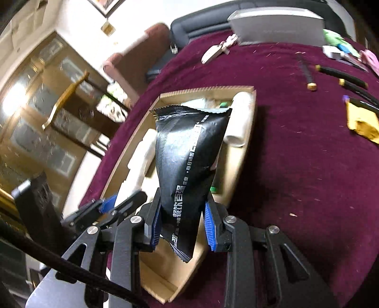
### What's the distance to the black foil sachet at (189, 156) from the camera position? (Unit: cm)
Approx. 9.0cm

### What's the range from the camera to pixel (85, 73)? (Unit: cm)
Approx. 65.9cm

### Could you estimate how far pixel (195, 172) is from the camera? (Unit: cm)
Approx. 9.3cm

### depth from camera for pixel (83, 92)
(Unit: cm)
Approx. 231.9cm

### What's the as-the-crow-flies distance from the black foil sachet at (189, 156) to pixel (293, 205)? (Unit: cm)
Approx. 13.4cm

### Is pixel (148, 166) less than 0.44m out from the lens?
Yes

